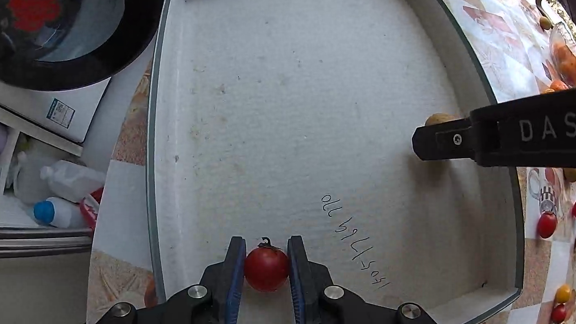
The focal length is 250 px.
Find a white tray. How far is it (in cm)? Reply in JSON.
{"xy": [302, 62], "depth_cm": 15.0}
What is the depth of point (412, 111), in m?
0.14
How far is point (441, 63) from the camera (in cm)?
14.9
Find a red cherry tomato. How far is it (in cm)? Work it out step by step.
Position in the image: (266, 264)
Endpoints: (250, 285), (281, 250)
Apparent size = sqrt((281 - 250)^2 + (285 - 250)^2) = 47 px
Physical size ≈ 2.2 cm
Distance = focal length * physical size / apparent size = 250 * 2.2 / 47 = 11.7 cm
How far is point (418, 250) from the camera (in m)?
0.12
